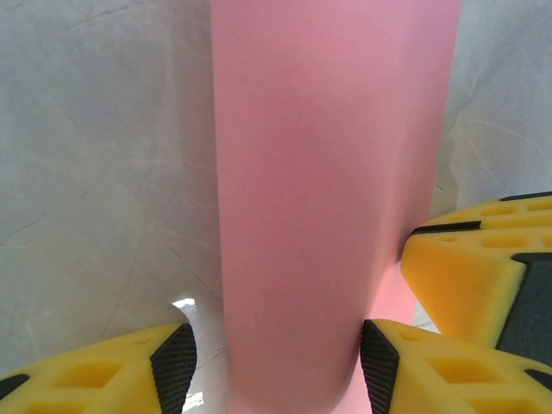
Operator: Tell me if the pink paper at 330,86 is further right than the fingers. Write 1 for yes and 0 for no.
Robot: 1
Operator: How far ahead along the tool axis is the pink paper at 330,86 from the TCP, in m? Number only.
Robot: 0.012
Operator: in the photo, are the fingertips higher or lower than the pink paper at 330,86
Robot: lower
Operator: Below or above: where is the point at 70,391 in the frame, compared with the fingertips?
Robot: below
